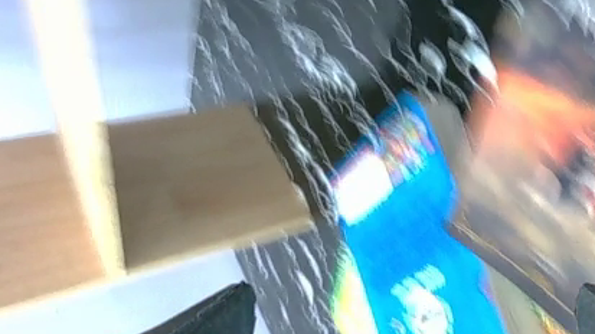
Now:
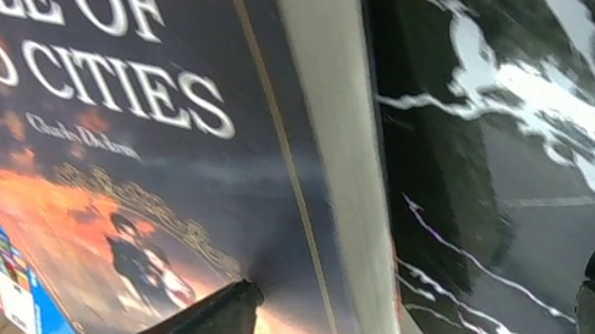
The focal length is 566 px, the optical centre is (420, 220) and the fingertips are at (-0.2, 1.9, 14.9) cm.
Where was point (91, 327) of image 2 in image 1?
[478, 207]
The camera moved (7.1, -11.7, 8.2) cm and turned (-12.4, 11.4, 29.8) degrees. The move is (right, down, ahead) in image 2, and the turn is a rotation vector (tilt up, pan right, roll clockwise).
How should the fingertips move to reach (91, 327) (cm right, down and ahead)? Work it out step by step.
Same point in image 1: (478, 207)
Lens distortion: small
Without the rotation = (478, 207) rotated by (12.4, -11.4, -29.8) degrees = (323, 88)
Shift in y = 88 - 327 = -239 px
Pixels from centre = 88 - 220 = -132 px
Depth = (focal length · move down - pixels from centre · move ahead) / shift = (566 · (-11.7) - (-132) · 8.2) / (-239) = (-6622.2 - (-1082.4)) / (-239) = -5539.8 / (-239) = 23.2 cm
Right of the camera ≈ -13.7 cm
Down from the camera ≈ 4.4 cm
Offset = (right, down, depth) - fingertips = (-13.7, 4.4, 23.2) - (-0.2, 1.9, 14.9) = (-13.5, 2.5, 8.3) cm
If I closed now, would that point be between the fingertips? no
